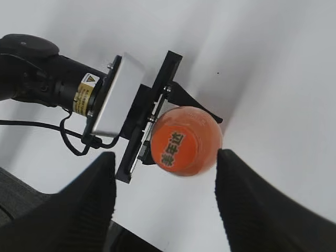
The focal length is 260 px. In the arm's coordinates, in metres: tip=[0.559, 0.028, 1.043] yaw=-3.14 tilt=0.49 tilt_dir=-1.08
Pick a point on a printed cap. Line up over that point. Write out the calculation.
Printed cap: pixel (173, 143)
Going straight down, the gripper lands at: (180, 158)
Offset right in the image: about -0.004 m
Offset up in the image: about 0.008 m
Image right, in the arm's axes = (cos(yaw), sin(yaw)) = (cos(-3.14), sin(-3.14)) = (-1.000, -0.002)
Image up, in the arm's axes = (-sin(yaw), cos(yaw)) = (0.002, -1.000)
Move = offset right * image right + offset up * image up = -0.004 * (-1.000, -0.002) + 0.008 * (0.002, -1.000) = (0.004, -0.008) m
New position = tip + move = (0.559, 0.028) + (0.004, -0.008) = (0.563, 0.020) m
Distance to move = sqrt(0.004^2 + (-0.008)^2) = 0.009 m
Lined up before moving (within 0.02 m)? 0.009 < 0.02, so yes
